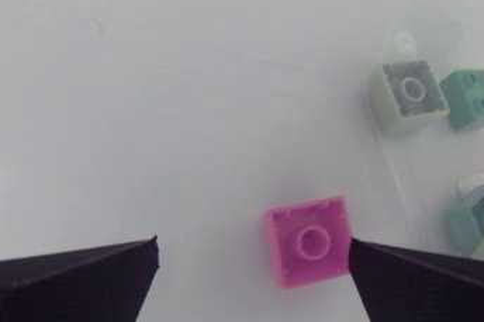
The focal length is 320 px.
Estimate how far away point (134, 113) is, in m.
0.146
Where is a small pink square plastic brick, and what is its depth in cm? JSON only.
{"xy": [306, 228], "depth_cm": 12.0}
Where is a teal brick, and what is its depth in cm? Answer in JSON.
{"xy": [474, 101], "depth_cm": 14.4}
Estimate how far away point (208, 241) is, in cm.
13.5
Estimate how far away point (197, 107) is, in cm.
15.0
